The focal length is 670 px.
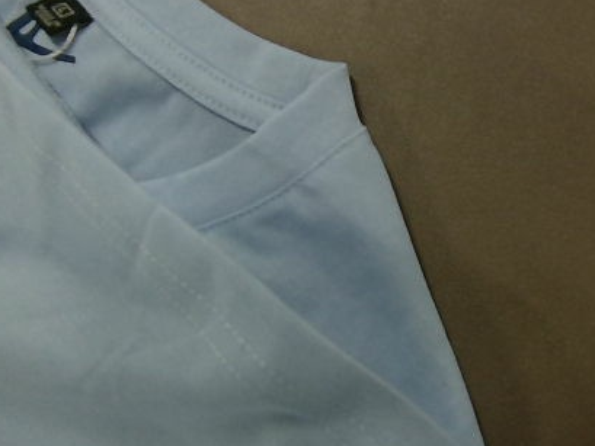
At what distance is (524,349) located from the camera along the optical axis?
0.505 ft

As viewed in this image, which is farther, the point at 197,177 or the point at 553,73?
the point at 197,177

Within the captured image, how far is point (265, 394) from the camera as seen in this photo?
170 millimetres

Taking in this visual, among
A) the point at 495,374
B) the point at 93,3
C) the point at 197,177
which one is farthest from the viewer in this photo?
the point at 93,3

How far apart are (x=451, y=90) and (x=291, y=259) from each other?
0.060 m

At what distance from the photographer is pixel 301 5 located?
188mm

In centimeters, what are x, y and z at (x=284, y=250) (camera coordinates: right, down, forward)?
(-0.3, 0.7, 17.8)

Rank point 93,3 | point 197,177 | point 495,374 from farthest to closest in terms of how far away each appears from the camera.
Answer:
point 93,3 > point 197,177 > point 495,374

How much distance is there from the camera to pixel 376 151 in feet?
0.569

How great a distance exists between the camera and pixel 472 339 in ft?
0.520

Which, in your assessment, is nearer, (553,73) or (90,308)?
(553,73)

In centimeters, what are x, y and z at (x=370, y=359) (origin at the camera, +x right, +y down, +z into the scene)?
(1.8, 3.4, 16.5)

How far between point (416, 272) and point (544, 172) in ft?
0.128

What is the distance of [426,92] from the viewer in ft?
0.564

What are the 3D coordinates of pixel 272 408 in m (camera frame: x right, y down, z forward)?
(-0.006, 0.047, 0.170)

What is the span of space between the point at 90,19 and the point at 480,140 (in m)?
0.126

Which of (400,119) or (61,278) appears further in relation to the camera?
(61,278)

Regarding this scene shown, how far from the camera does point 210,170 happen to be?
0.189 meters

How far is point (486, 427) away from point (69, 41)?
0.544 feet

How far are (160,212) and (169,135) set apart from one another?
23 millimetres

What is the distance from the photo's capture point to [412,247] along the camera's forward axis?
6.56 inches

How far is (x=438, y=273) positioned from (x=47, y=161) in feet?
0.402

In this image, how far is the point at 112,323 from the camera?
191mm
